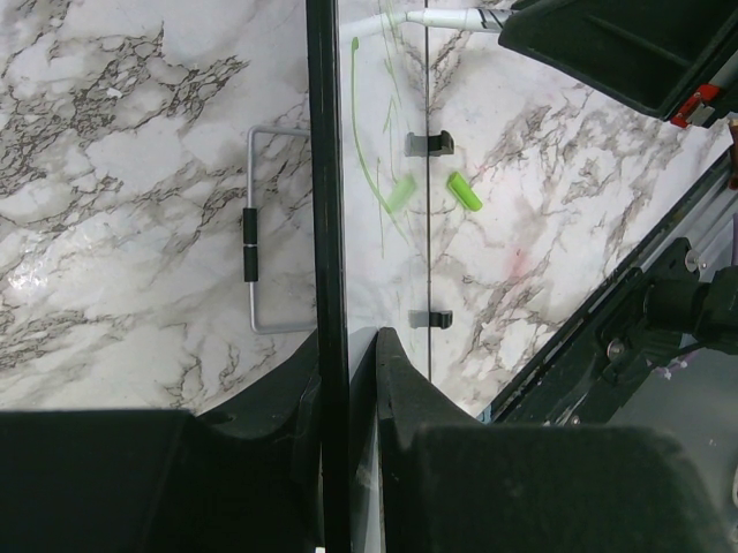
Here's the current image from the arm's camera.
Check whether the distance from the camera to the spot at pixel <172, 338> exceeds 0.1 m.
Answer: Yes
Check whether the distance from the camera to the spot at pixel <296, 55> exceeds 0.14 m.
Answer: Yes
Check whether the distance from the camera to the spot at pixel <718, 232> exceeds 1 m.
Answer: No
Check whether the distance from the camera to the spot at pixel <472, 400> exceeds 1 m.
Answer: No
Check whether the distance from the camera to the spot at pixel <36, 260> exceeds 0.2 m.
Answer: Yes
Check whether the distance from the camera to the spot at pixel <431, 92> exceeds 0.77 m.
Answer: No
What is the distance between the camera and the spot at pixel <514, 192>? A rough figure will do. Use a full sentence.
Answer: The z-distance from the camera to the spot at pixel <514, 192> is 0.45 m.
